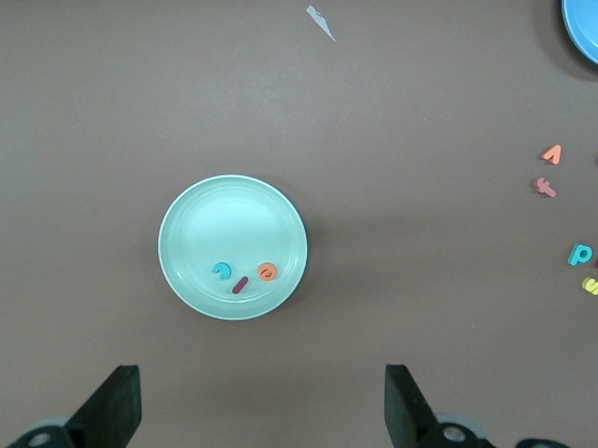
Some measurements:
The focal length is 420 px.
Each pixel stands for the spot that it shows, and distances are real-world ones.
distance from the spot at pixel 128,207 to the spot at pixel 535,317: 60 cm.
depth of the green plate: 56 cm.
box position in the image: Not visible.
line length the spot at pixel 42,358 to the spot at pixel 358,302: 47 cm.
